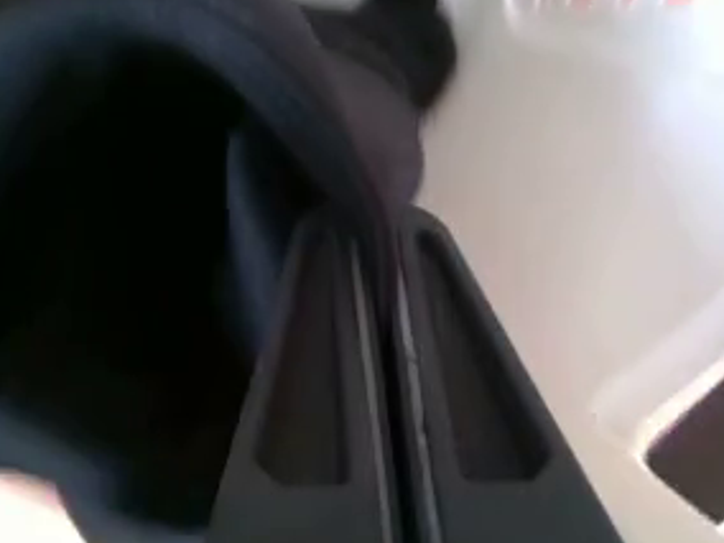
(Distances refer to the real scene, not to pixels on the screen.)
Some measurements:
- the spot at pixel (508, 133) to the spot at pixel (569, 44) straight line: 5.7 cm
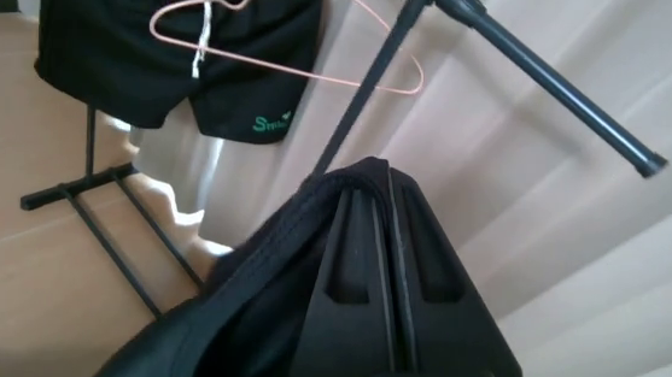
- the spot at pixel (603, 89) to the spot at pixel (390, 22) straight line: 36.5 cm
